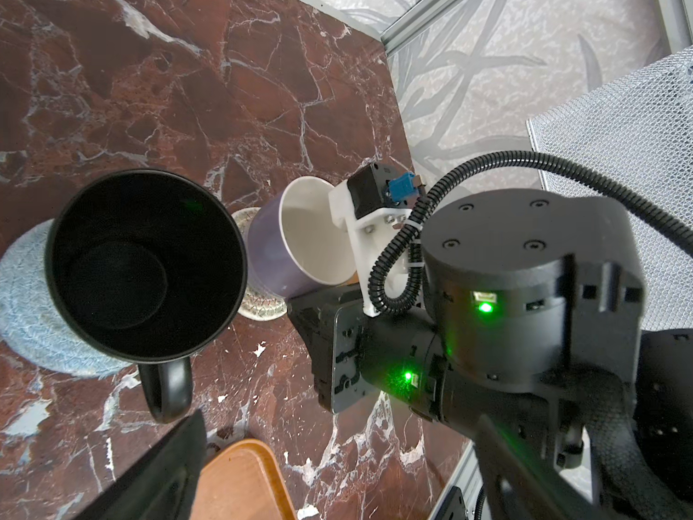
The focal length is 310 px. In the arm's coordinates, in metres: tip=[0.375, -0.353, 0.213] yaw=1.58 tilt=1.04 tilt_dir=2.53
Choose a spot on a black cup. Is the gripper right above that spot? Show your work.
Black cup: pixel (146, 263)
Where the gripper would land: (144, 393)
Error right in the image: about -0.017 m
Error up in the image: about 0.086 m
Image right, in the arm's axes = (cos(yaw), sin(yaw)) = (cos(1.58), sin(1.58)) = (-0.009, 1.000)
Image up, in the arm's axes = (-sin(yaw), cos(yaw)) = (-1.000, -0.009)
Move = error right * image right + error up * image up = -0.017 * (-0.009, 1.000) + 0.086 * (-1.000, -0.009) = (-0.086, -0.018) m
Target = tip + move = (0.375, -0.353) + (-0.086, -0.018) = (0.289, -0.371) m
Distance to move = sqrt((-0.086)^2 + (-0.018)^2) = 0.088 m
Lined up (within 0.02 m)? 0.088 >= 0.02, so no
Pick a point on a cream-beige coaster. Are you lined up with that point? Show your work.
Cream-beige coaster: pixel (255, 308)
Where the gripper would land: (144, 393)
Error right in the image: about 0.081 m
Error up in the image: about 0.066 m
Image right, in the arm's axes = (cos(yaw), sin(yaw)) = (cos(1.58), sin(1.58)) = (-0.009, 1.000)
Image up, in the arm's axes = (-sin(yaw), cos(yaw)) = (-1.000, -0.009)
Move = error right * image right + error up * image up = 0.081 * (-0.009, 1.000) + 0.066 * (-1.000, -0.009) = (-0.067, 0.080) m
Target = tip + move = (0.375, -0.353) + (-0.067, 0.080) = (0.308, -0.273) m
Distance to move = sqrt((-0.067)^2 + 0.080^2) = 0.104 m
Lined up (within 0.02 m)? 0.104 >= 0.02, so no
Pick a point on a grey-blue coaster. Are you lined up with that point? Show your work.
Grey-blue coaster: pixel (20, 310)
Where the gripper would land: (144, 393)
Error right in the image: about -0.076 m
Error up in the image: about 0.049 m
Image right, in the arm's axes = (cos(yaw), sin(yaw)) = (cos(1.58), sin(1.58)) = (-0.009, 1.000)
Image up, in the arm's axes = (-sin(yaw), cos(yaw)) = (-1.000, -0.009)
Move = error right * image right + error up * image up = -0.076 * (-0.009, 1.000) + 0.049 * (-1.000, -0.009) = (-0.048, -0.076) m
Target = tip + move = (0.375, -0.353) + (-0.048, -0.076) = (0.327, -0.429) m
Distance to move = sqrt((-0.048)^2 + (-0.076)^2) = 0.090 m
Lined up (within 0.02 m)? 0.090 >= 0.02, so no
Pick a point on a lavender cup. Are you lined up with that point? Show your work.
Lavender cup: pixel (273, 248)
Where the gripper would land: (144, 393)
Error right in the image: about 0.051 m
Error up in the image: about 0.099 m
Image right, in the arm's axes = (cos(yaw), sin(yaw)) = (cos(1.58), sin(1.58)) = (-0.009, 1.000)
Image up, in the arm's axes = (-sin(yaw), cos(yaw)) = (-1.000, -0.009)
Move = error right * image right + error up * image up = 0.051 * (-0.009, 1.000) + 0.099 * (-1.000, -0.009) = (-0.099, 0.050) m
Target = tip + move = (0.375, -0.353) + (-0.099, 0.050) = (0.276, -0.303) m
Distance to move = sqrt((-0.099)^2 + 0.050^2) = 0.111 m
Lined up (within 0.02 m)? 0.111 >= 0.02, so no
